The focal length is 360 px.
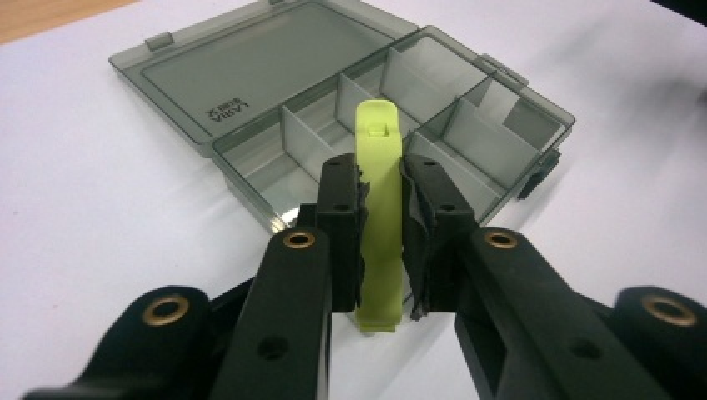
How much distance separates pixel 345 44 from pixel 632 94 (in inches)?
10.77

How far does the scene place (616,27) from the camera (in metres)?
0.41

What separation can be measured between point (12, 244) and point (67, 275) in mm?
37

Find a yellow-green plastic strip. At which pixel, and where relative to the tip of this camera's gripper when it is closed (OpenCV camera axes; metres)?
(379, 207), offset (0.002, 0.007, -0.011)

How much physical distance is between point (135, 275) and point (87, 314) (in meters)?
0.03

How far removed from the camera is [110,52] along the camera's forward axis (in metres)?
0.28

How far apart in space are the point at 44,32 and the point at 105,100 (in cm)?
9.8

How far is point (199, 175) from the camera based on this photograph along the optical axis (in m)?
0.23

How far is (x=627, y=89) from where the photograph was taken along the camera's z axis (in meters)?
0.34

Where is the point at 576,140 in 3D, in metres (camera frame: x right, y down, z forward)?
(0.181, -0.048, 0.293)

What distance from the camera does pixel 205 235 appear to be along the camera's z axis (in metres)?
0.21

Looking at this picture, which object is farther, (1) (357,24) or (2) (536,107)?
(1) (357,24)

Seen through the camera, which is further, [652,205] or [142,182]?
[652,205]

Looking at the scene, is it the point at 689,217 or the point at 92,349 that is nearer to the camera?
the point at 92,349

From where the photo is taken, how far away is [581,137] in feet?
0.97

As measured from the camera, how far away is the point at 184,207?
0.712 ft

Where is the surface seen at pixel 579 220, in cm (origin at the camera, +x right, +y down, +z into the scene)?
(15.6, 1.4, 24.8)

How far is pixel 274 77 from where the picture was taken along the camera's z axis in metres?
0.28
